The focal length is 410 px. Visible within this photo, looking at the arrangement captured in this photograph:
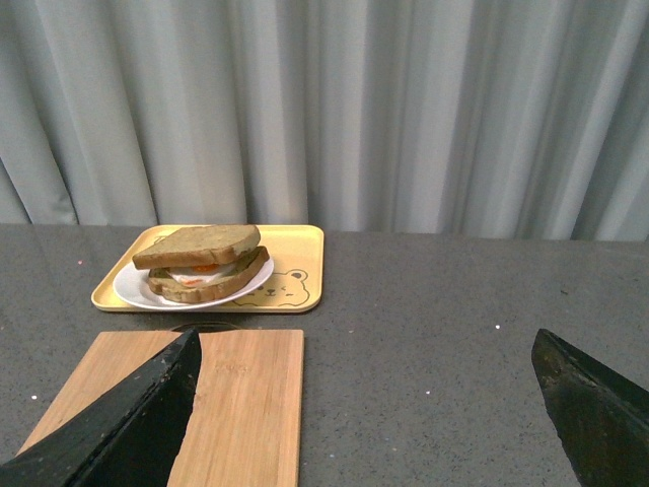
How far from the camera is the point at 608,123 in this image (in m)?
0.60

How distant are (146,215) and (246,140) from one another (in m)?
0.23

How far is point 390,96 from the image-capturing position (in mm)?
643

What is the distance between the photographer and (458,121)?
62.8 cm

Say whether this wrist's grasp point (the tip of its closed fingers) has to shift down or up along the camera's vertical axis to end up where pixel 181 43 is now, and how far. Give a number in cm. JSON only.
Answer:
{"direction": "up", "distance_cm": 31.0}

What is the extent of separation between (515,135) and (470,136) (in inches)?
2.72

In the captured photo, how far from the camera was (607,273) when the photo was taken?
0.61m

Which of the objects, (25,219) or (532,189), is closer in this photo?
(532,189)

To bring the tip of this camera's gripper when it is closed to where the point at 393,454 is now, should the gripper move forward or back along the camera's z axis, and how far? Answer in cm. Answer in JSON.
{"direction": "forward", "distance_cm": 25.7}

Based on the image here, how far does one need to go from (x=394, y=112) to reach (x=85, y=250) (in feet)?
1.85

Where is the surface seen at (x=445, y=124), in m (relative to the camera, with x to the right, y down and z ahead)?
(0.188, -0.194, 0.629)

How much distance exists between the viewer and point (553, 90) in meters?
0.61

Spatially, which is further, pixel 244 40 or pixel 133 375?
pixel 244 40

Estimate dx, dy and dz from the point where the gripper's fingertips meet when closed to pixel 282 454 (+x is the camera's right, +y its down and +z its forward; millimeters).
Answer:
(-44, 153, 243)

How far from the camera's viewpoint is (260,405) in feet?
1.24

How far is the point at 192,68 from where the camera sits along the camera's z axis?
0.58 meters

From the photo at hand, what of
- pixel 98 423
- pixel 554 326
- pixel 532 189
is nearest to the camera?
pixel 98 423

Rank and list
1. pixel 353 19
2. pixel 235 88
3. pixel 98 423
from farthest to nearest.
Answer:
pixel 235 88
pixel 353 19
pixel 98 423

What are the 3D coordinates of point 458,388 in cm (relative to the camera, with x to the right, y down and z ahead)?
(14.0, 14.6, 41.9)

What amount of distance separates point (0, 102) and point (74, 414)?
525mm

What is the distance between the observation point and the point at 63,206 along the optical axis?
2.393 ft

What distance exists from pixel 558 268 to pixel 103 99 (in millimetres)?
740

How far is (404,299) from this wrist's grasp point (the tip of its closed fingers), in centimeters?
46.2

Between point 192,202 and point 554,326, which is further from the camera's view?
point 192,202

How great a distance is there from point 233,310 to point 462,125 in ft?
1.49

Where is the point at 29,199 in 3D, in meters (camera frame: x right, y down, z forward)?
(-0.524, -0.087, 0.709)

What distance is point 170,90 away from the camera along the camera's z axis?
23.78 inches
